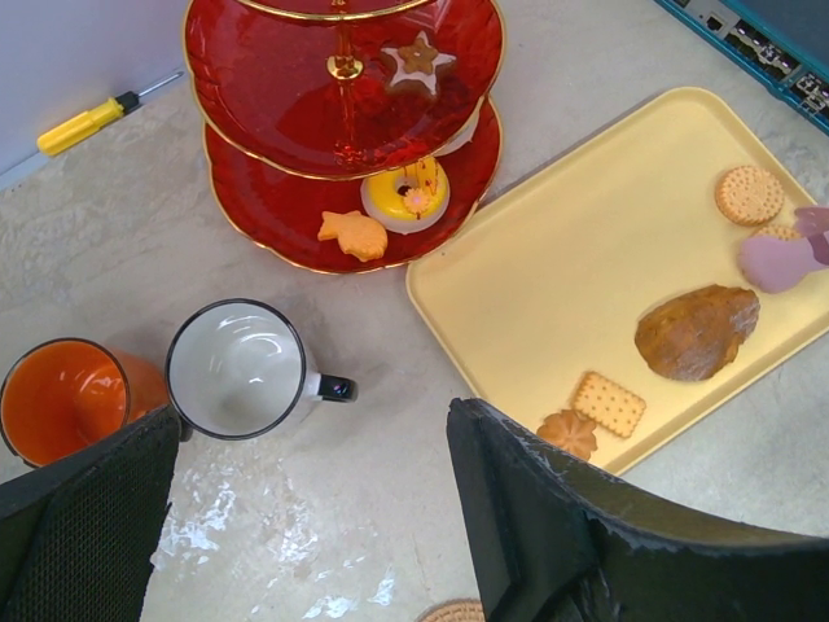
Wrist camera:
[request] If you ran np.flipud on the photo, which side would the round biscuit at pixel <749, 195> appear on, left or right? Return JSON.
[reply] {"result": "right"}
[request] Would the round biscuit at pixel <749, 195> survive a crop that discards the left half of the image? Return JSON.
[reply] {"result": "yes"}
